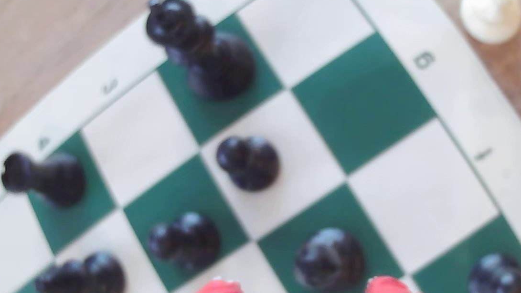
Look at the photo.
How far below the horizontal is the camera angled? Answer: 73 deg
